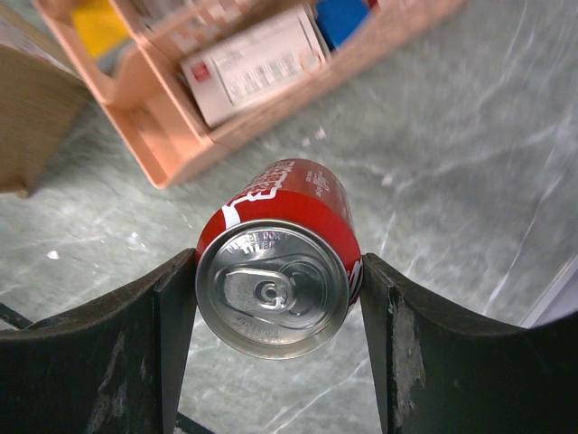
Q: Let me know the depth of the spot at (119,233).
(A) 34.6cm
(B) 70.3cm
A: (A)
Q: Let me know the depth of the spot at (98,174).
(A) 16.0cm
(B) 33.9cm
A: (B)
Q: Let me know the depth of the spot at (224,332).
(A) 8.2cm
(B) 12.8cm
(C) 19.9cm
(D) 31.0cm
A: (B)
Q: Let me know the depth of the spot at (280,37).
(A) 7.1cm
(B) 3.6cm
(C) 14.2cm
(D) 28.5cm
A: (D)
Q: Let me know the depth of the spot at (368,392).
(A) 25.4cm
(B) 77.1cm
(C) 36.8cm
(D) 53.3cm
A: (C)
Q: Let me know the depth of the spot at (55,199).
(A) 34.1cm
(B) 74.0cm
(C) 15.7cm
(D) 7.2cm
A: (A)
